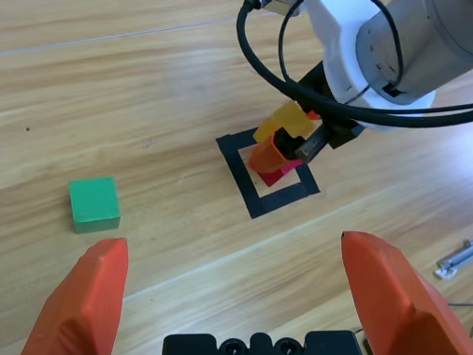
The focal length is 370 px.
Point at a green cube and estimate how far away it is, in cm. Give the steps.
Location: (94, 201)
Edge pixels: (91, 179), (98, 231)
Apparent span = √((98 - 91)² + (231 - 179)²) = 52 px
Real span ≈ 5.0 cm
Depth = focal length · real span / apparent span = 370 · 5.0 / 52 = 35.6 cm
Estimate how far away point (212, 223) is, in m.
0.401
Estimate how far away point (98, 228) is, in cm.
35.3
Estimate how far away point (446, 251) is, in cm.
48.8
